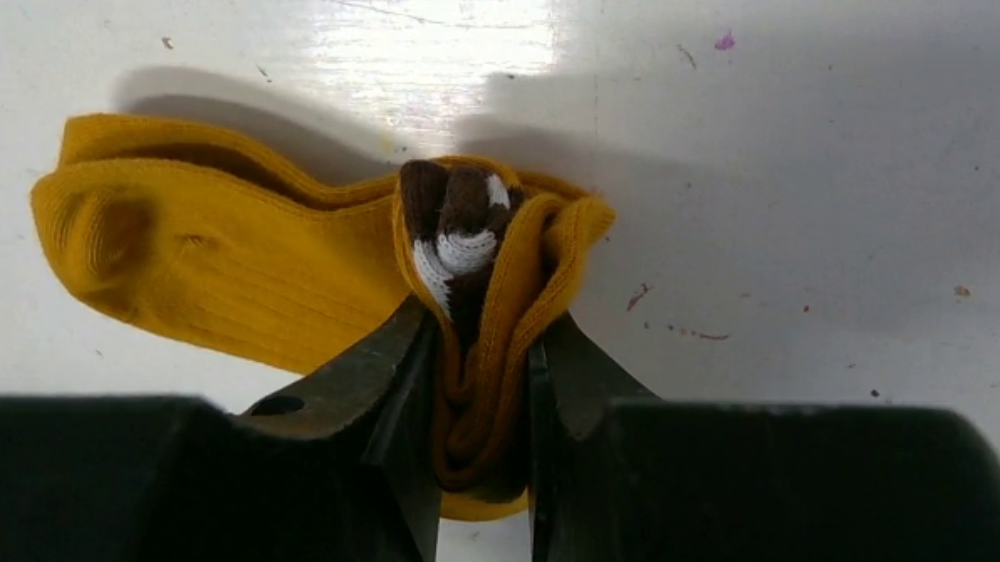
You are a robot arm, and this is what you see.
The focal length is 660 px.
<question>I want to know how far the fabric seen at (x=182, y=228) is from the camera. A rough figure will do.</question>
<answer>17cm.</answer>
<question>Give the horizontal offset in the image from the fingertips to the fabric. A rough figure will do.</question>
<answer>8cm left, more or less.</answer>
